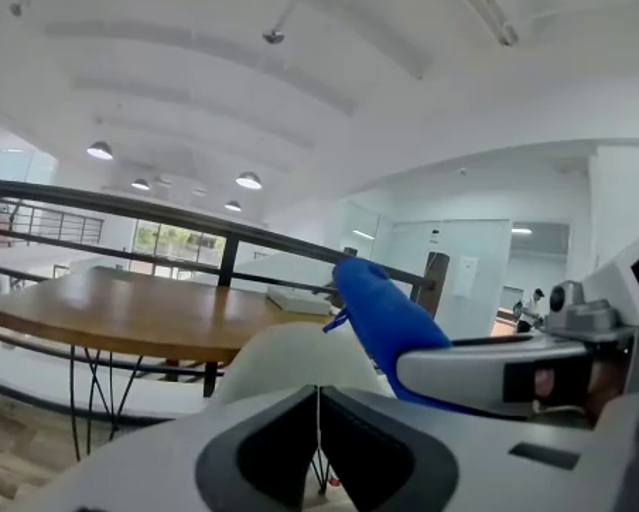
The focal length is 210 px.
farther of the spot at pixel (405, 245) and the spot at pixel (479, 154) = the spot at pixel (405, 245)
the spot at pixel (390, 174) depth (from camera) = 2.41 m
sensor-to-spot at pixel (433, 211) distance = 3.91 m
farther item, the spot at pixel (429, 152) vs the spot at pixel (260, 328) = the spot at pixel (429, 152)
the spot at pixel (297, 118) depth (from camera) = 3.69 m
